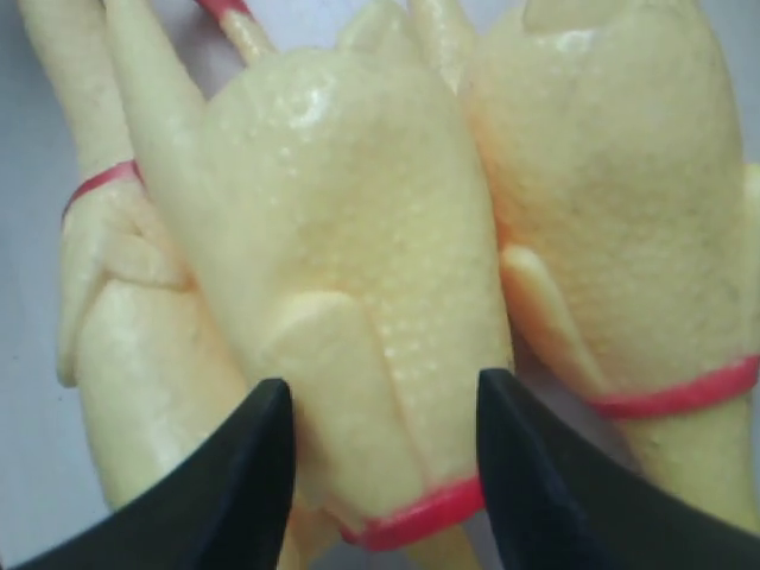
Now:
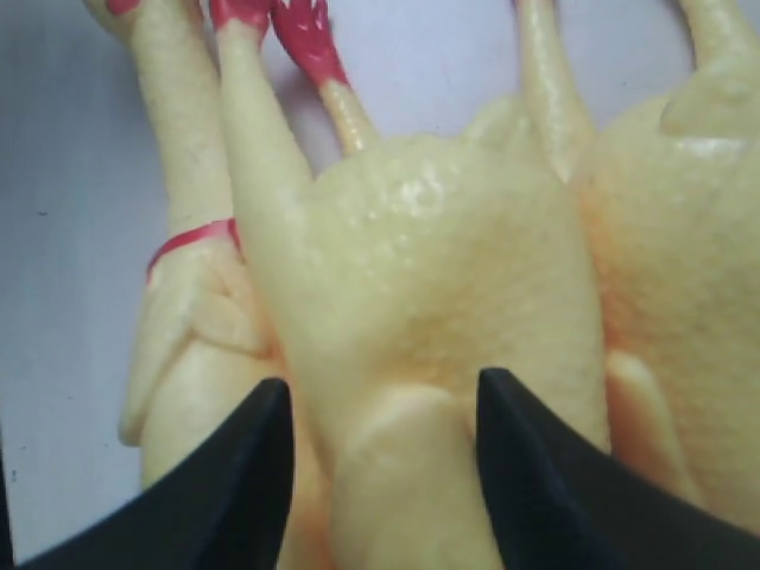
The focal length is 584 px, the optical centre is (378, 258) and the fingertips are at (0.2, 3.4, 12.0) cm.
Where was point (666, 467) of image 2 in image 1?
[564, 342]
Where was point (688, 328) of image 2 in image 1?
[566, 213]
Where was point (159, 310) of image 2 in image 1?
[72, 253]
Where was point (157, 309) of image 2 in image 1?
[70, 253]
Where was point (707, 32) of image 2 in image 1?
out of view
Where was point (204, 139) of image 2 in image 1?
[101, 81]
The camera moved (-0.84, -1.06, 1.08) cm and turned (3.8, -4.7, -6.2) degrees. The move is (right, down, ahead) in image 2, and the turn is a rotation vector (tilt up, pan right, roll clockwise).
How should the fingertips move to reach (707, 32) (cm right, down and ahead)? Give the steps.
Same point in image 1: out of view, so can't triangulate
Depth ≈ 19.4 cm
Right of the camera ≈ 10.8 cm
Down from the camera ≈ -7.4 cm
From the fingertips = (right, down, depth) − fingertips = (10.8, -7.4, 19.4) − (0.2, 3.4, 12.0) = (10.6, -10.8, 7.4) cm
Between the fingers? no
